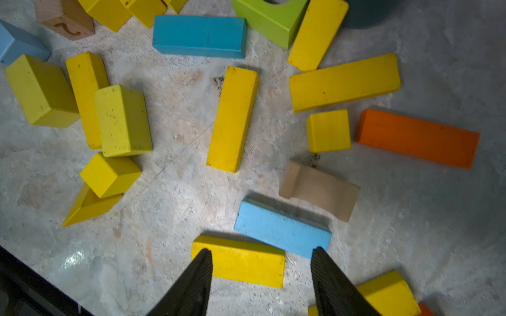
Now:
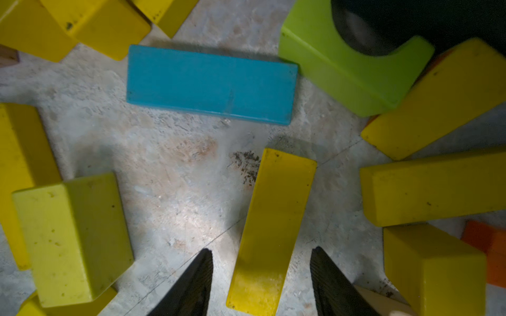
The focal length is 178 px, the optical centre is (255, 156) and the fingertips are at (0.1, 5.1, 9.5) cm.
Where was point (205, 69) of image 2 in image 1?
[194, 25]
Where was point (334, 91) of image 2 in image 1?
[267, 33]
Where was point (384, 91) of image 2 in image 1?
[285, 23]
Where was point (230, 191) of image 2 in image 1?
[210, 101]
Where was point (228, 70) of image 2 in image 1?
[207, 25]
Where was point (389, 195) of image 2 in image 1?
[300, 89]
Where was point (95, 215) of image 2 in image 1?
[133, 110]
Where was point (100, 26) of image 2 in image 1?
[141, 5]
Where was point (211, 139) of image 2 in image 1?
[200, 70]
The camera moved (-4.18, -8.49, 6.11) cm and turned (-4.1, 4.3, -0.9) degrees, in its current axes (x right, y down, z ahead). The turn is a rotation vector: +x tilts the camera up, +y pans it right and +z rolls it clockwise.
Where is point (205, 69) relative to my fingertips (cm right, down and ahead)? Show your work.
Same point in image 1: (194, 25)
Lens distortion: small, but non-square pixels can throw off triangulation
Depth ≈ 9.3 cm
Right of the camera ≈ -2.6 cm
Down from the camera ≈ -4.3 cm
From the fingertips = (right, down, depth) - fingertips = (-2.6, -4.3, 9.3) - (0.1, 5.1, 9.5) = (-2.7, -9.4, -0.2) cm
Between the fingers? no
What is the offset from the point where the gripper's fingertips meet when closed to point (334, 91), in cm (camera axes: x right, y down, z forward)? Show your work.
Same point in image 1: (267, 33)
Lens distortion: small
With the camera's turn undone = (267, 33) rotated by (4.1, -4.3, 0.9) degrees = (256, 14)
Shift in x = 256 - 334 = -78 px
Pixels from centre = 256 - 255 = 1 px
Depth = (focal length · move right - pixels from centre · move ahead) / shift = (178 · (-4.18) - 1 · 6.11) / (-78) = (-744.04 - 6.11) / (-78) = -750.15 / (-78) = 9.6 cm
Right of the camera ≈ 4.3 cm
Down from the camera ≈ -3.3 cm
From the fingertips = (right, down, depth) - fingertips = (4.3, -3.3, 9.6) - (0.1, 5.1, 9.5) = (4.2, -8.4, 0.1) cm
Between the fingers? no
